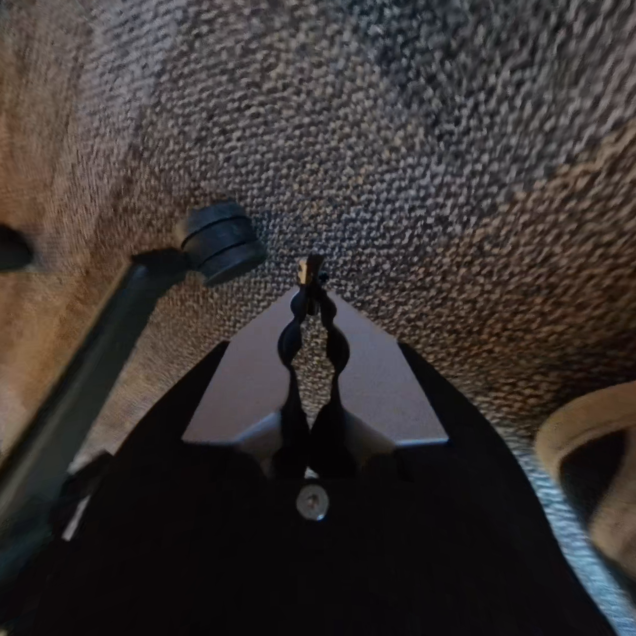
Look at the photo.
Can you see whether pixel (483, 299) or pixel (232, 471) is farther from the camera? pixel (483, 299)
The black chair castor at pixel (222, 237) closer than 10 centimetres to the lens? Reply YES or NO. NO
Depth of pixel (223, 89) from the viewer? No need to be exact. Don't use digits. twenty centimetres
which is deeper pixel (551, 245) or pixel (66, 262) pixel (66, 262)
